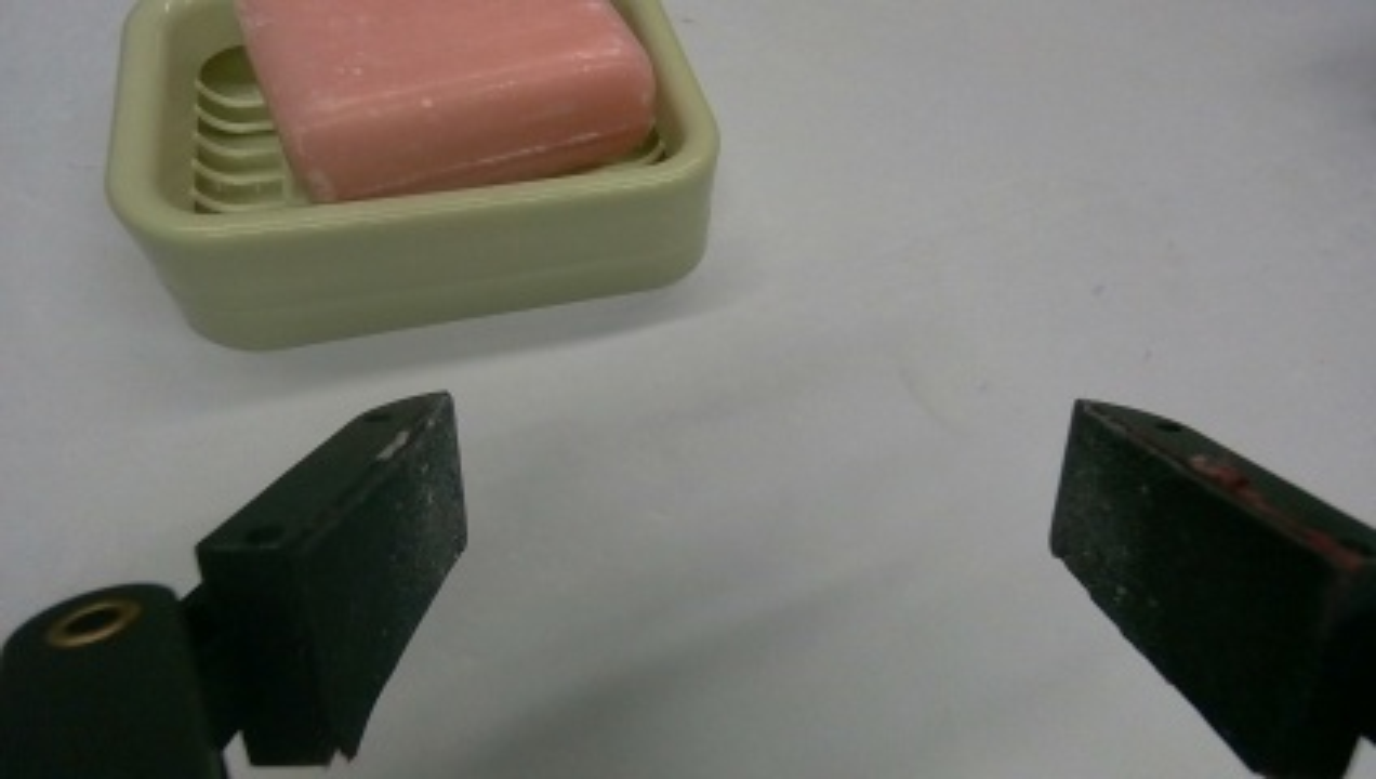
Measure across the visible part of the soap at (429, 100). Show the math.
True size ≈ 7.6 cm
Endpoints: (267, 100), (653, 100)
Apparent size = 653 − 267 = 386 px
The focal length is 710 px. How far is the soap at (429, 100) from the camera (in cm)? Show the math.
Distance from the camera = focal length × true size ÷ apparent size = 710 × 7.6 ÷ 386 = 14.0 cm
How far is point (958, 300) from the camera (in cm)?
18.7
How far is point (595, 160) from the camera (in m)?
0.16
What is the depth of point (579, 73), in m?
0.15
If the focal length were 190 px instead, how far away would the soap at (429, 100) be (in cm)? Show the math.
Distance from the camera = focal length × true size ÷ apparent size = 190 × 7.6 ÷ 386 = 3.7 cm
